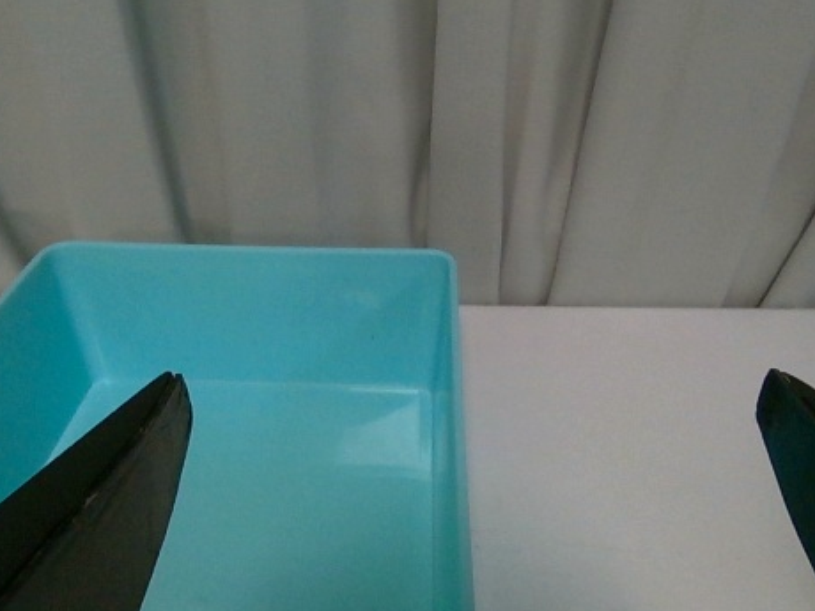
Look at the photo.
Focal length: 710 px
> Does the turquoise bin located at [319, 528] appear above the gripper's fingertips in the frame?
no
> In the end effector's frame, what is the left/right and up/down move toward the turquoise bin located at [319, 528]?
51 mm left; 253 mm down
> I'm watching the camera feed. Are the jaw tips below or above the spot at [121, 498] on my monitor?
above
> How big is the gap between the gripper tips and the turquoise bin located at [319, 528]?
roughly 307 mm
